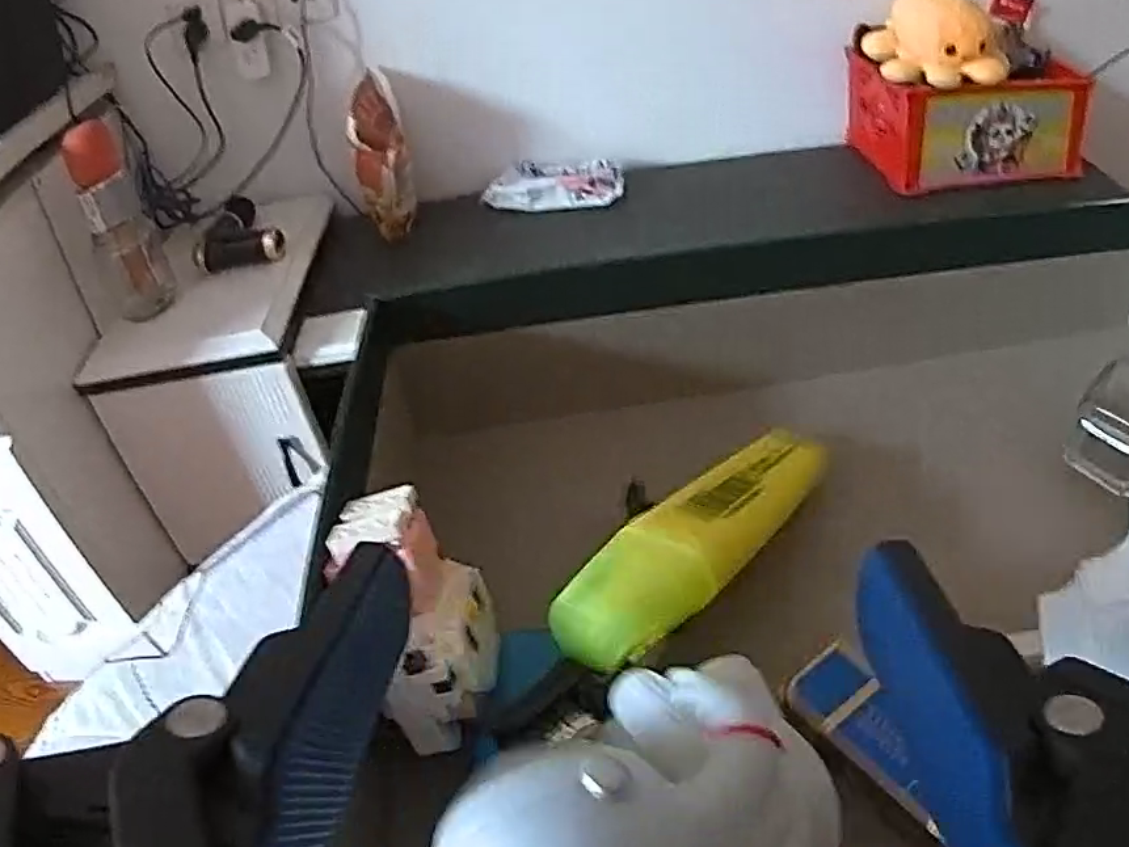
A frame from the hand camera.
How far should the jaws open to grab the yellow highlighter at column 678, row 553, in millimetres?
~24 millimetres

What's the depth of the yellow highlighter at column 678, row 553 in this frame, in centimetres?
~17.1 centimetres

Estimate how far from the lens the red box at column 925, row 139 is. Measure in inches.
~39.7 inches

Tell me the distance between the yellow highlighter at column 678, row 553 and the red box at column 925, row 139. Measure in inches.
~38.4 inches

